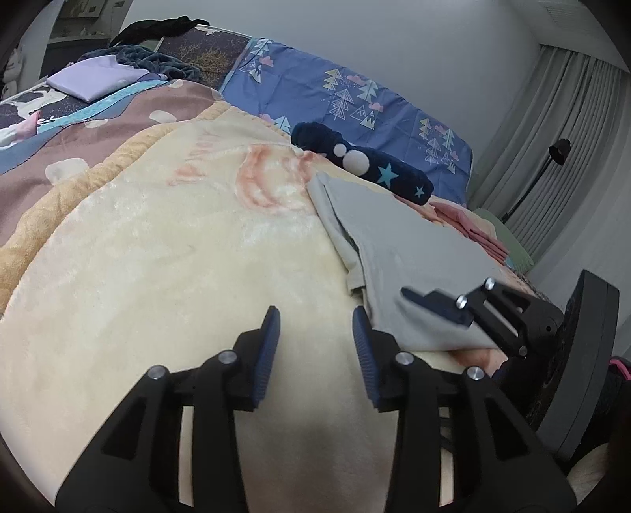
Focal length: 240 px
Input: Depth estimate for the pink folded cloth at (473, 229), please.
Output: Roughly 0.546 m from the viewpoint.
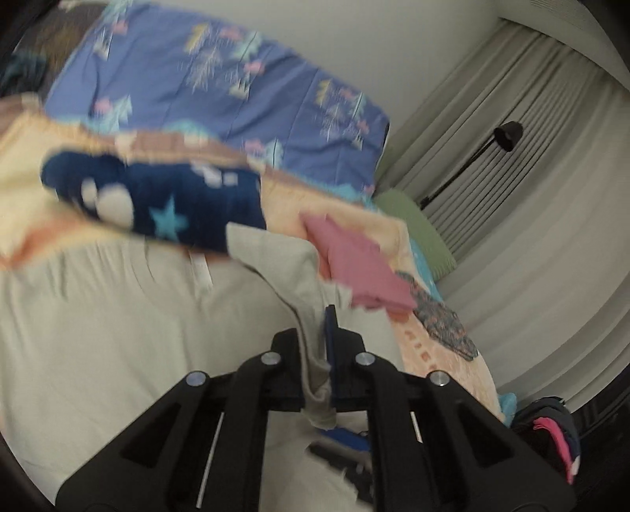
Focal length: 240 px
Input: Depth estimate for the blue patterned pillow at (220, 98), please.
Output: Roughly 0.687 m from the viewpoint.
